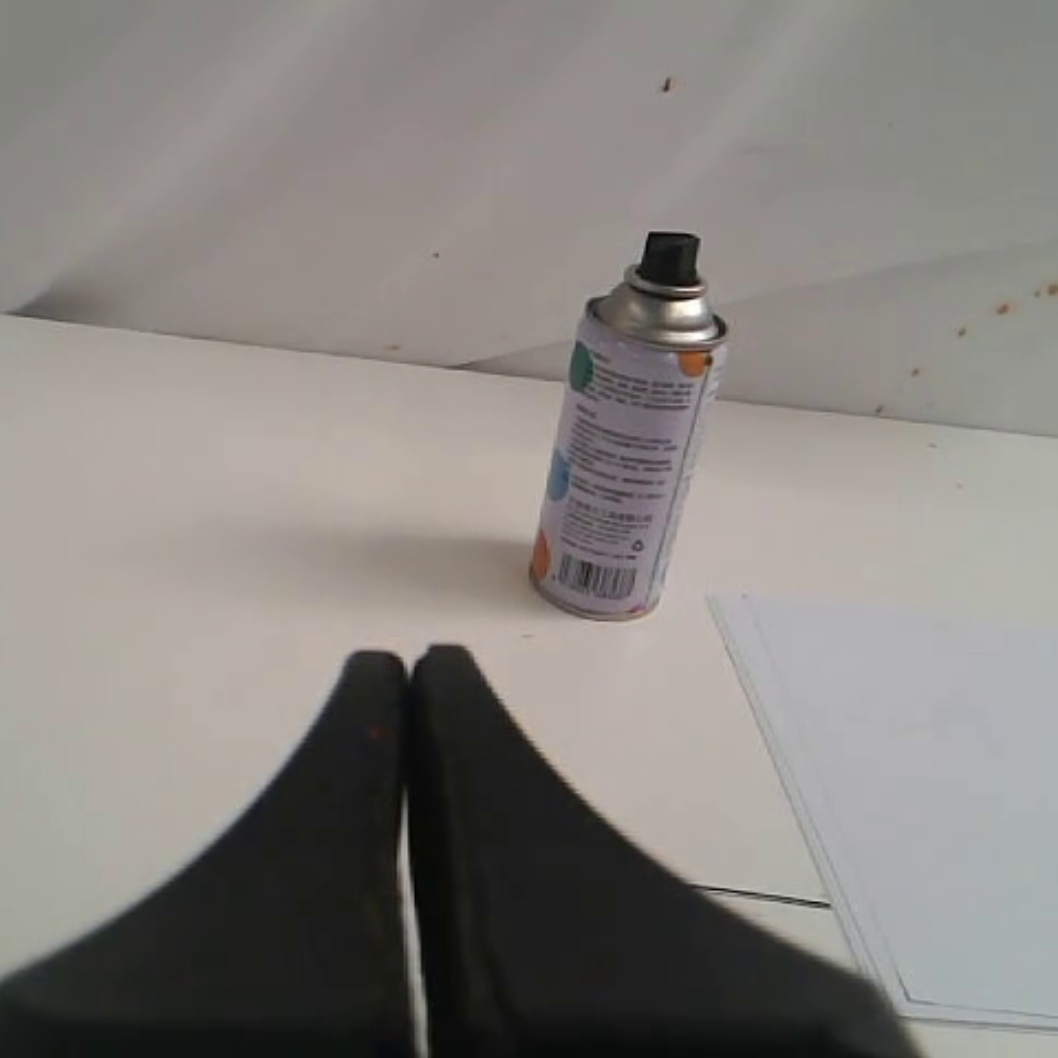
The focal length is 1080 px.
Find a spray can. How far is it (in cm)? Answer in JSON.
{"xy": [624, 466], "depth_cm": 44.9}
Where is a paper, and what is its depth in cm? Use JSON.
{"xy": [957, 792], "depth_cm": 40.5}
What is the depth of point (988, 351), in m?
0.685
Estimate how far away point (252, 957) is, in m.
0.063
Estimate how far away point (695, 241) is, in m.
0.427
